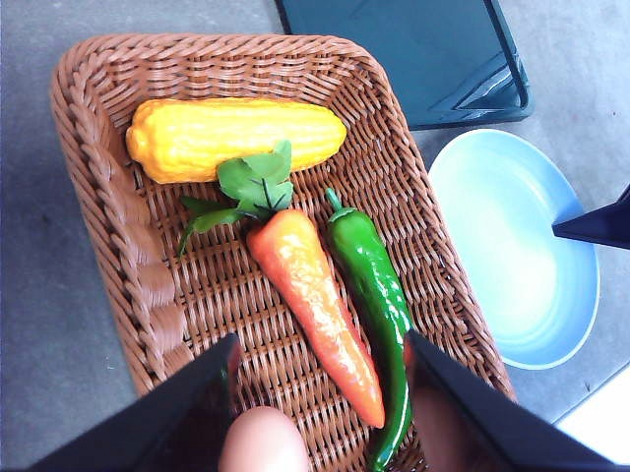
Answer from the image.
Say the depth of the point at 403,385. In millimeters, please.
286 mm
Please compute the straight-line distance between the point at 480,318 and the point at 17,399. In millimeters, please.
256 mm
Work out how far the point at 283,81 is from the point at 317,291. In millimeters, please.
137 mm
